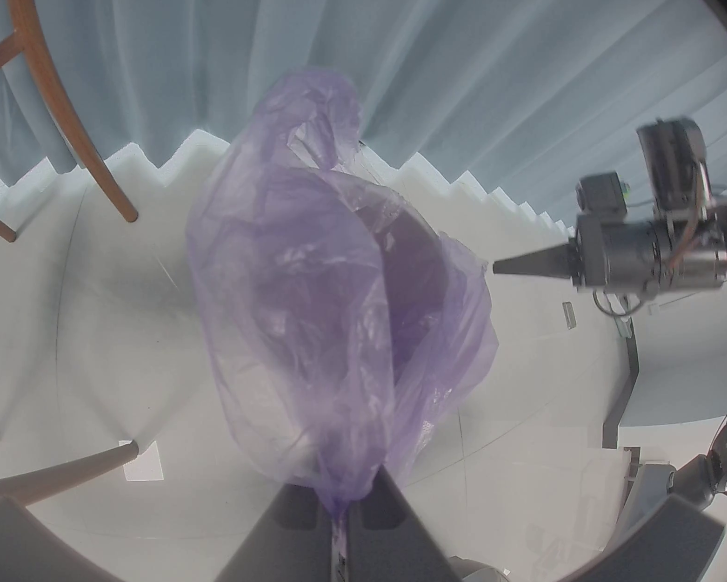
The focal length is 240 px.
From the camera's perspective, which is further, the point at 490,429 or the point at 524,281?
the point at 524,281

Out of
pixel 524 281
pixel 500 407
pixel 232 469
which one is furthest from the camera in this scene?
pixel 524 281

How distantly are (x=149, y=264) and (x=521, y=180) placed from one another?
3.663ft

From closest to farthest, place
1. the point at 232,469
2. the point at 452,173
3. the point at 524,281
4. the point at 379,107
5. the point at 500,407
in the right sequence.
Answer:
the point at 232,469, the point at 379,107, the point at 500,407, the point at 452,173, the point at 524,281

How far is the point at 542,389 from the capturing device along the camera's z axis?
0.685 metres

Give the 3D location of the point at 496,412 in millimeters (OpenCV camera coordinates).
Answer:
(361, 312, 558)

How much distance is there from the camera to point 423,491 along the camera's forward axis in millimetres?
407

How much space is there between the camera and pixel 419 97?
432 millimetres

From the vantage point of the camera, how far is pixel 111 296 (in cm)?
28.0

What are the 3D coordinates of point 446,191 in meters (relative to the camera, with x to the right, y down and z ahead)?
(0.266, -0.313, 0.727)

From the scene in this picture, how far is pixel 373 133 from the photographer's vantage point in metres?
0.547

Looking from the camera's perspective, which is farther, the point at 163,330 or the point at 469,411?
the point at 469,411

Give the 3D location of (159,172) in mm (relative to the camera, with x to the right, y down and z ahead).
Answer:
(-421, -265, 374)

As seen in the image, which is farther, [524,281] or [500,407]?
[524,281]

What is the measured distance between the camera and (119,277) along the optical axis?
0.964 ft

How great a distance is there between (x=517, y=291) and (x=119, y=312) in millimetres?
1024

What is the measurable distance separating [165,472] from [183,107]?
0.670 metres

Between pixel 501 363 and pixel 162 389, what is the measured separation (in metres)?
0.780

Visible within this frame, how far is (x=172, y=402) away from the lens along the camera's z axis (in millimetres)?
282

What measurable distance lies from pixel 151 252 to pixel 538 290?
1138 millimetres

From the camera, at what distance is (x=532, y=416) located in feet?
2.071

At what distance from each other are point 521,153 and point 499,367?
0.634m

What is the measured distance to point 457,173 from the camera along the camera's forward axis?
66.0cm
